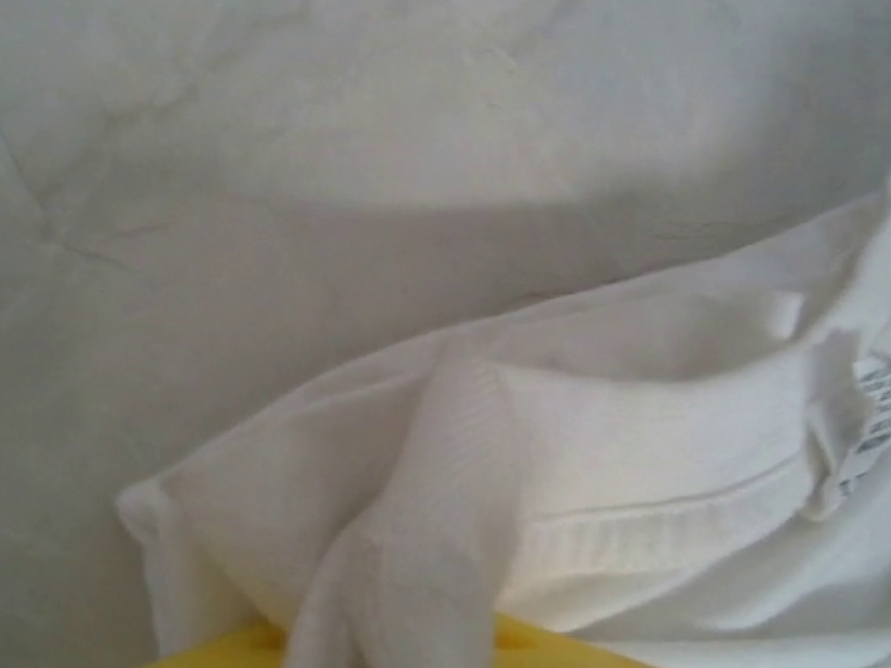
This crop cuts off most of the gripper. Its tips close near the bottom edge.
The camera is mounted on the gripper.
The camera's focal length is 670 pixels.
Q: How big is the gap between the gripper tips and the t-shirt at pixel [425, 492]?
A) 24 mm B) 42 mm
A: A)
